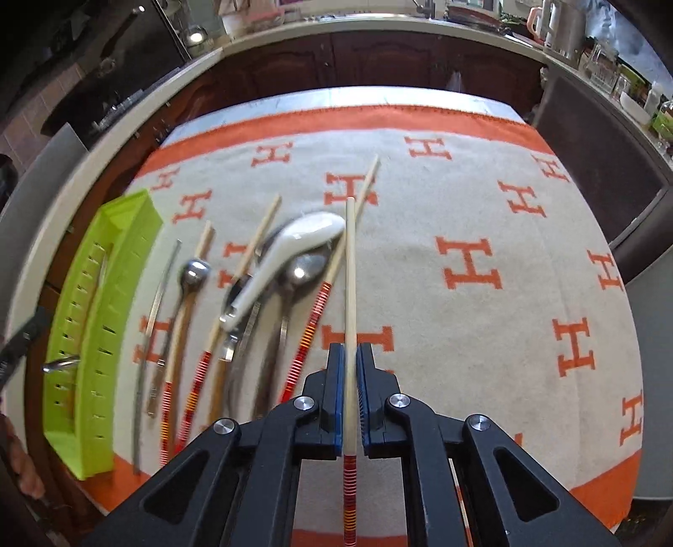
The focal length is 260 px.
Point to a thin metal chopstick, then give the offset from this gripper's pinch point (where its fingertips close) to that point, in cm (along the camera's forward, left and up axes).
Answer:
(162, 290), offset (6.6, 17.4, 3.5)

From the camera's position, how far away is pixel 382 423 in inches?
2.85

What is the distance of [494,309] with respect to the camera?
164 mm

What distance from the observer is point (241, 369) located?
0.161 meters

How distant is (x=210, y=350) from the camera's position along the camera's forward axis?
0.165 metres

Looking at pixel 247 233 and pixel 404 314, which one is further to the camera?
pixel 247 233

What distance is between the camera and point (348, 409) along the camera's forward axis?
4.25 inches

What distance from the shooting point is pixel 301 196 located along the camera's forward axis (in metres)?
0.224

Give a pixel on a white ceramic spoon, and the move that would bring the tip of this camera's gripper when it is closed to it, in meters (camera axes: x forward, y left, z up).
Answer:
(295, 243), offset (0.044, 0.038, 0.068)

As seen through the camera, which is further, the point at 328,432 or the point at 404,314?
the point at 404,314

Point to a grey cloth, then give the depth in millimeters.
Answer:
(421, 201), 211 millimeters

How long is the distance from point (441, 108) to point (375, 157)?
0.174 meters

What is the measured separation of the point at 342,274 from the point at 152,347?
177 millimetres

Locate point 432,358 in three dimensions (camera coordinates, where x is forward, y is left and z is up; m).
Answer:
(0.154, -0.054, -0.044)

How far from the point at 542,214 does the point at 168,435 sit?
386 mm

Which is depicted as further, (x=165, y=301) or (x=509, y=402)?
(x=165, y=301)

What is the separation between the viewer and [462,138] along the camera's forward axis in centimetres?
25.4

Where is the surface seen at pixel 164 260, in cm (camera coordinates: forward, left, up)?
(21.0, 18.5, 2.8)

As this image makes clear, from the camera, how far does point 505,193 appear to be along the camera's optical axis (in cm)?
21.1

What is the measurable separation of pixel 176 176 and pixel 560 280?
462 mm
